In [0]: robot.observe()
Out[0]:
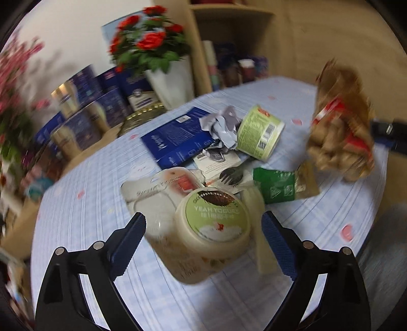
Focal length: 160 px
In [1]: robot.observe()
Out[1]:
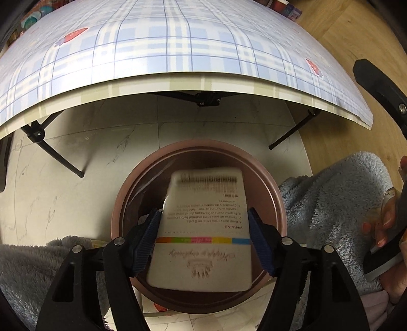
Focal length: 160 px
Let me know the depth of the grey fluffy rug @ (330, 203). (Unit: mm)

~181 mm.

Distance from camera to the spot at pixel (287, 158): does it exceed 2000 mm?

Nope.

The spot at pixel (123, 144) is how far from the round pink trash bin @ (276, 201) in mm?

~531 mm.

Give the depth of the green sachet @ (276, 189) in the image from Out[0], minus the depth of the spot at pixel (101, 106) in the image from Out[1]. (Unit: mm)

-361 mm.

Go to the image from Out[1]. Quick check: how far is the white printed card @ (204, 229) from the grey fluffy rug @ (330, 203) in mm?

~217 mm.

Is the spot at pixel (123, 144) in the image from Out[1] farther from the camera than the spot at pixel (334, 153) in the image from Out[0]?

Yep.

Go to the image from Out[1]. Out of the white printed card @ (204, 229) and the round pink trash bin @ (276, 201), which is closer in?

The white printed card.

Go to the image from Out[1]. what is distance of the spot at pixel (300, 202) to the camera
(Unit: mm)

~257 mm.

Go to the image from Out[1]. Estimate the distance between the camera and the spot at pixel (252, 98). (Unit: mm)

~770 mm.

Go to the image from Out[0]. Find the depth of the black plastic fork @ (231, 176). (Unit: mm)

~227 mm.

